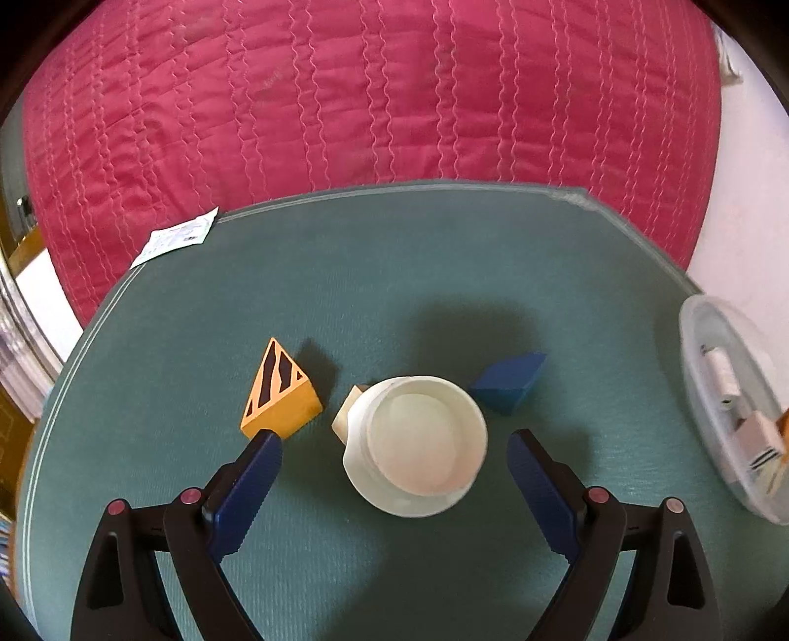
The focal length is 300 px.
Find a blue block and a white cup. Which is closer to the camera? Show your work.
Blue block: pixel (505, 383), depth ≈ 14.5 cm
White cup: pixel (417, 435), depth ≈ 11.3 cm
Compare the depths: 11.3 < 14.5
Closer: white cup
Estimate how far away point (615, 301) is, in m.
0.215
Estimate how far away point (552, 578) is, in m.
0.091
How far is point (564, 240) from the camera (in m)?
0.286
